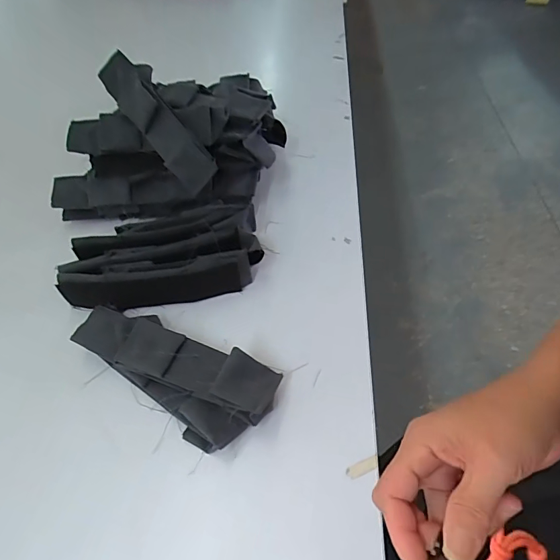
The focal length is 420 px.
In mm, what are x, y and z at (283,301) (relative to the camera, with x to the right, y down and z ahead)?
(4, 22, 448)

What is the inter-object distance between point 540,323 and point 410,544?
1284 mm

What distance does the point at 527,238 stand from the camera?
58.73 inches

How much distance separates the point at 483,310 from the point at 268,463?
3.860 feet

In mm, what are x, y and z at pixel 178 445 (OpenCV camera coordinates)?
(-85, 138, 352)

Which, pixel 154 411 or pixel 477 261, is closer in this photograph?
pixel 154 411

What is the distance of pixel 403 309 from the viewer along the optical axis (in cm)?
137.9

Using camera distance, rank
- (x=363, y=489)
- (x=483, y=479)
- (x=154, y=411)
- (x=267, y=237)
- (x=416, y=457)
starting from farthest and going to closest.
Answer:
(x=267, y=237) → (x=154, y=411) → (x=363, y=489) → (x=416, y=457) → (x=483, y=479)

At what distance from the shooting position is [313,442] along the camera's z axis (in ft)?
1.146

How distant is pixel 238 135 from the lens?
50.1 centimetres

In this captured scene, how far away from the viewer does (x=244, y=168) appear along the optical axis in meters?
0.522

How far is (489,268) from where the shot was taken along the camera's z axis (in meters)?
1.408

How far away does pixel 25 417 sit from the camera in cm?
38.5

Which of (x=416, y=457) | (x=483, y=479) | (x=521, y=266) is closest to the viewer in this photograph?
(x=483, y=479)

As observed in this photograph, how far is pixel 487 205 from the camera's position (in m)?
1.623

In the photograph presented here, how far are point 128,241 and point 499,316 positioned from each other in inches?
47.23

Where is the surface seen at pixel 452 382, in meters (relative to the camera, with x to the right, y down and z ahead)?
(0.489, 0.291, 1.202)

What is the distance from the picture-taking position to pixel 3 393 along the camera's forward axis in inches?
15.85

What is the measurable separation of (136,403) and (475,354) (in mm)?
1115

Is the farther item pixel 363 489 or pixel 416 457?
pixel 363 489

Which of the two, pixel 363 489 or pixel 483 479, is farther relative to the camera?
pixel 363 489

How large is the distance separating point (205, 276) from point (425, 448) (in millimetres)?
276

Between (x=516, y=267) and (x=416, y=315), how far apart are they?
1.237 feet
